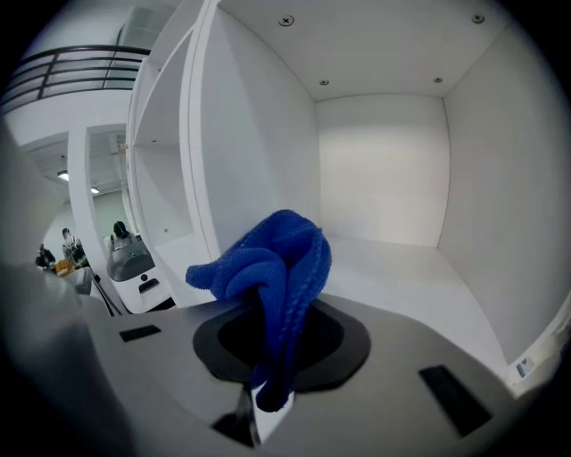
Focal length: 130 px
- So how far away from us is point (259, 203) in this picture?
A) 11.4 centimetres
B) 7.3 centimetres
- A
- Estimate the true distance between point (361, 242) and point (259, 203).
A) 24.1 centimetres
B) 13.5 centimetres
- A
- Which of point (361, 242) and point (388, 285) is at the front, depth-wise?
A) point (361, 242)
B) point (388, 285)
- B
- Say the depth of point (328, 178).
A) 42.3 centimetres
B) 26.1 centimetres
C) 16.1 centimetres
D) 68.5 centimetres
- B
